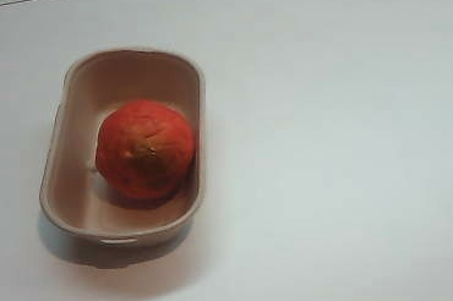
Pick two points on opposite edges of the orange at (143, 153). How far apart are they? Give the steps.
Actual span ≈ 7.4 cm
Endpoints: (107, 181), (187, 121)
Span in the image = sqrt((187 - 107)^2 + (181 - 121)^2) = 100 px
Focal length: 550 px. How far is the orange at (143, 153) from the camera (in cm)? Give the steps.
Depth = focal length * actual span / span in the image = 550 * 7.4 / 100 = 40.7 cm
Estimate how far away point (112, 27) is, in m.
0.565
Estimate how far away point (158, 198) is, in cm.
44.9
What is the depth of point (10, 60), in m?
0.523
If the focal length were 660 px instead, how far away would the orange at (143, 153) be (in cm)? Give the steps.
Depth = focal length * actual span / span in the image = 660 * 7.4 / 100 = 48.8 cm
